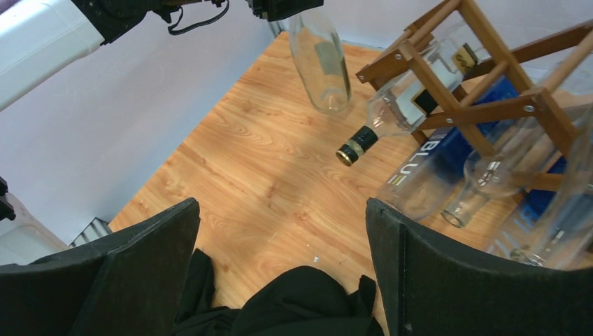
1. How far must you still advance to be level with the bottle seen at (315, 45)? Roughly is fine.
14 in.
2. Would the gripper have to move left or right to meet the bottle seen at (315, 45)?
Right.
